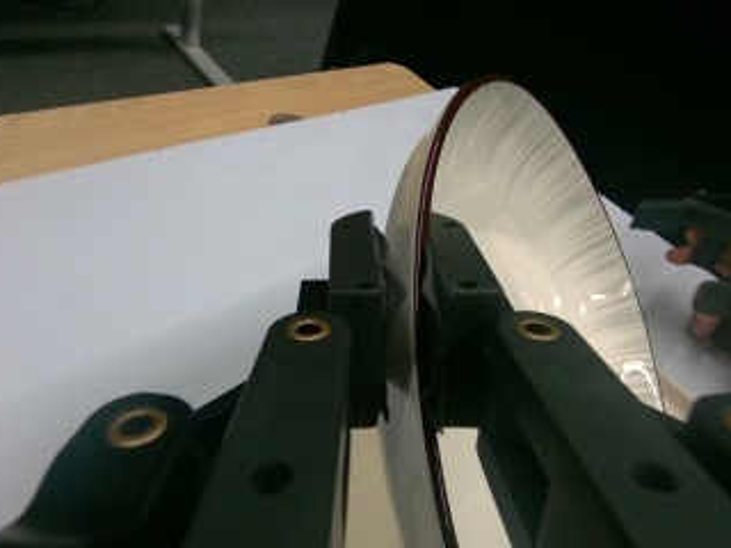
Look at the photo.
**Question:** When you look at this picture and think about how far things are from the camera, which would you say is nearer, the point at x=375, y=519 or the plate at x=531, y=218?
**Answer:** The plate at x=531, y=218.

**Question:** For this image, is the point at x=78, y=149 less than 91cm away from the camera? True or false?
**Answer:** True.

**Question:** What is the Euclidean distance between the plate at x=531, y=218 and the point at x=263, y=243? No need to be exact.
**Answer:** 20cm.

